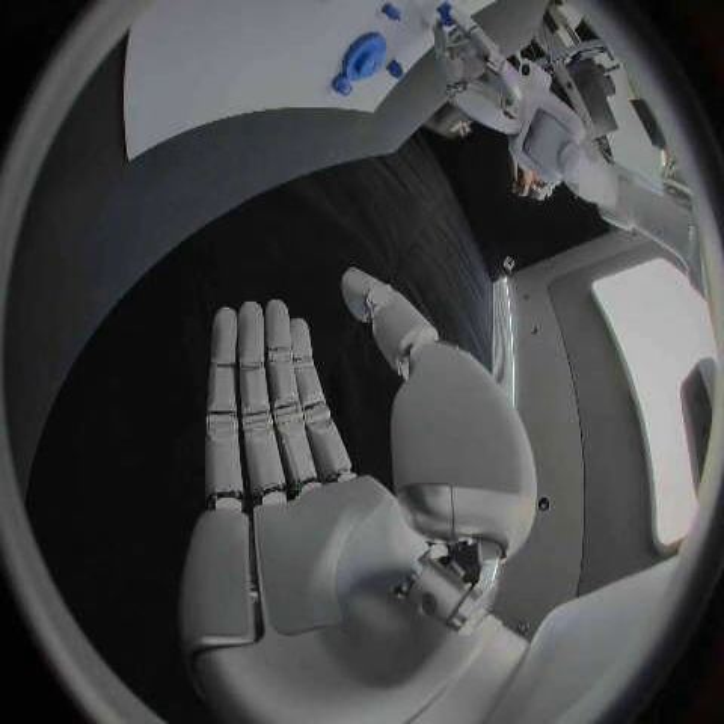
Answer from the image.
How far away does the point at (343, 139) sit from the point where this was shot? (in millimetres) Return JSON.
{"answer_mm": 320}

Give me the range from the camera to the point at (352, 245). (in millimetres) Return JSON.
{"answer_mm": 868}

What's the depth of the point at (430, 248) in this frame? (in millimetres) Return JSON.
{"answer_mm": 1544}

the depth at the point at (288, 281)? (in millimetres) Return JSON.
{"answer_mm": 611}

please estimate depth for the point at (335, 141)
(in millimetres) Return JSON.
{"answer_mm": 306}

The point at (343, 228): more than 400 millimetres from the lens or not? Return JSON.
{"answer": true}

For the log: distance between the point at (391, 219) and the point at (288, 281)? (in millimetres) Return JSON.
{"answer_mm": 887}

